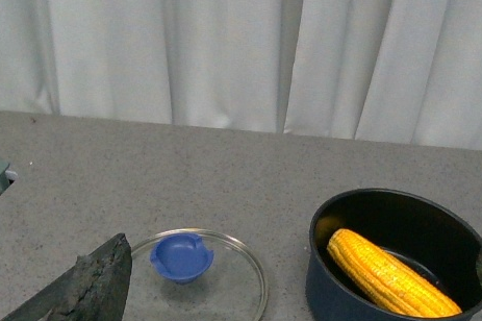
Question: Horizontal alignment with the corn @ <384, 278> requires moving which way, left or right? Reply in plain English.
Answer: The corn @ <384, 278> lies to the gripper's right.

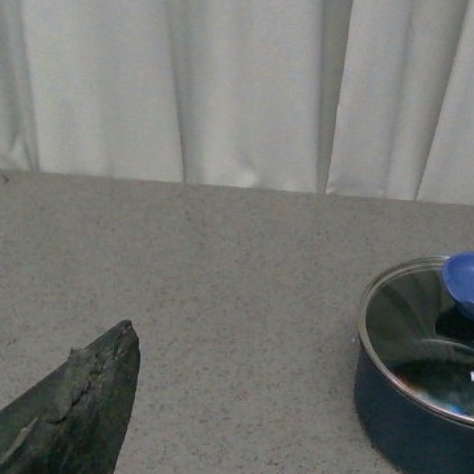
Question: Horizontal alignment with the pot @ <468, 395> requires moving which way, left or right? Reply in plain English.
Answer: The pot @ <468, 395> lies to the gripper's right.

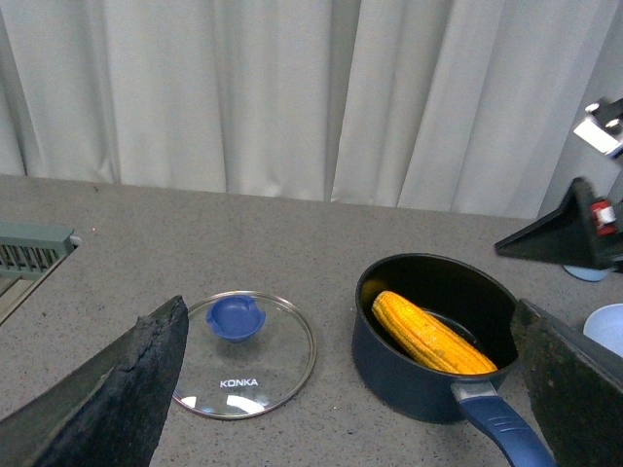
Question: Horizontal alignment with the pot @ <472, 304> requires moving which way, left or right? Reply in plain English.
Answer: The pot @ <472, 304> lies to the gripper's right.

